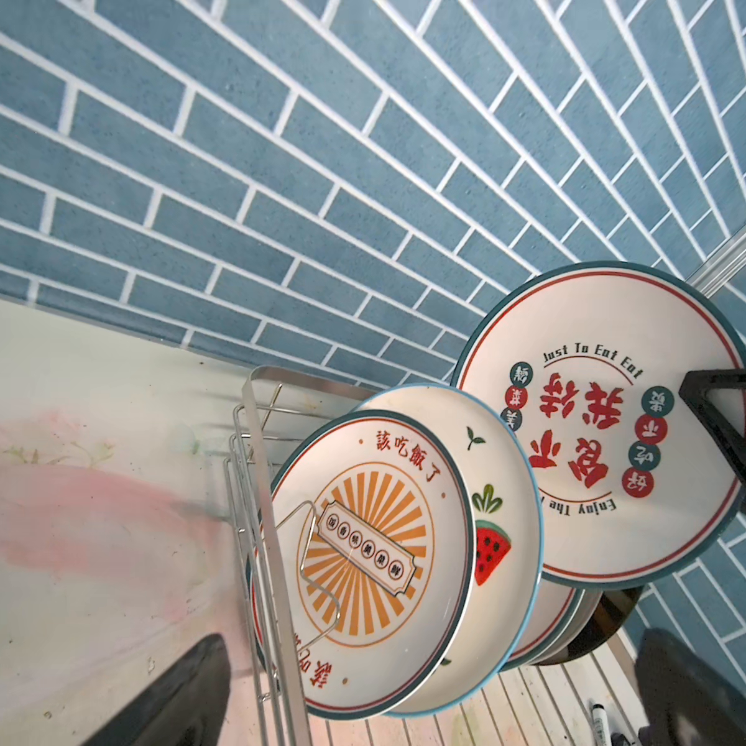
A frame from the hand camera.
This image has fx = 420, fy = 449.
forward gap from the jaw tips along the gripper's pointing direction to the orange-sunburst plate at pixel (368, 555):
152 mm
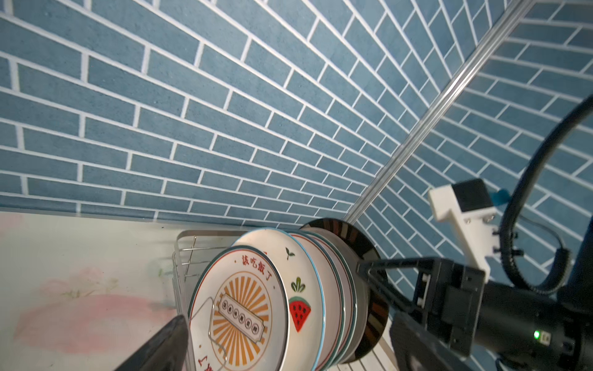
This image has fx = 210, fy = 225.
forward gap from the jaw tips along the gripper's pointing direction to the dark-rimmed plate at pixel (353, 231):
238 mm
